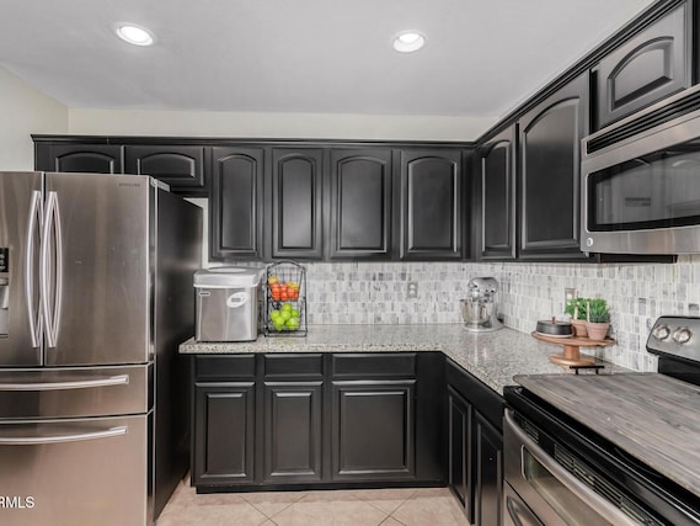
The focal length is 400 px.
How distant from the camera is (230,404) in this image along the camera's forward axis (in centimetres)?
234

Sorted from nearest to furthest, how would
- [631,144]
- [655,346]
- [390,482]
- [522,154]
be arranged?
[631,144] < [655,346] < [522,154] < [390,482]

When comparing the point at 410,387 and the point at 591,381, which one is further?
the point at 410,387

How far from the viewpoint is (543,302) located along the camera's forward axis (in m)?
2.42

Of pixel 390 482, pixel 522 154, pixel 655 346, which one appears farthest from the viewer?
pixel 390 482

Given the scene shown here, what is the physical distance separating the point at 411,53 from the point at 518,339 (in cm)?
174

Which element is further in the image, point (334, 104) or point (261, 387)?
point (334, 104)

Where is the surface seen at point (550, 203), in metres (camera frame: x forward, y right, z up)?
(1.81, 0.90, 0.27)

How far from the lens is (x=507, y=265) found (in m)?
2.85

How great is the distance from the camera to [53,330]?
191 centimetres

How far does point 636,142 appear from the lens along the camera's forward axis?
1225mm

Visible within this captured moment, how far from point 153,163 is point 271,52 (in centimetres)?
117

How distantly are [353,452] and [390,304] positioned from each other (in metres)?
1.10

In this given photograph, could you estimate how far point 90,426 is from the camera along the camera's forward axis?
1.94 m

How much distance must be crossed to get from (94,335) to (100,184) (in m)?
0.76

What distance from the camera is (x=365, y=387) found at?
2.39m

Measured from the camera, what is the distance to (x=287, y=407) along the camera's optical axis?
93.3 inches

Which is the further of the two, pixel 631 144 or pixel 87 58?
pixel 87 58

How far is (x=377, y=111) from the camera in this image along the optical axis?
116 inches

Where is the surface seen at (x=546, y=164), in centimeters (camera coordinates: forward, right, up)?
(183, 90, 45)

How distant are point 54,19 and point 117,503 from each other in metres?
2.33

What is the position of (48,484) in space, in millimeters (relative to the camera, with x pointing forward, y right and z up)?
(1919, -1485, -1090)

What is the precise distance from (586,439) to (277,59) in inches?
85.4
